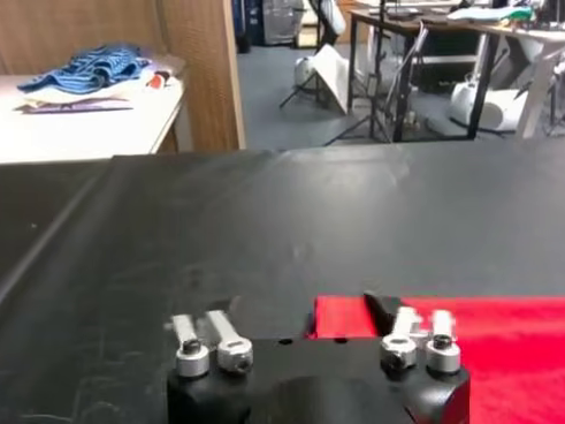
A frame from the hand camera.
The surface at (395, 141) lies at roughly 7.5 feet from the camera.
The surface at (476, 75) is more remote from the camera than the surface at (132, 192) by 9.6 feet.
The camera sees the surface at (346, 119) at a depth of 9.7 feet.
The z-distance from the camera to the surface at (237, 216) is 1.3 feet.
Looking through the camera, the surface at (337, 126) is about 9.3 feet away.
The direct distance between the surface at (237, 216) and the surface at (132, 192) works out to 0.5 feet.
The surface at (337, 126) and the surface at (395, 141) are 2.1 feet apart.
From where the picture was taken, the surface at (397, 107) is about 7.2 feet away.
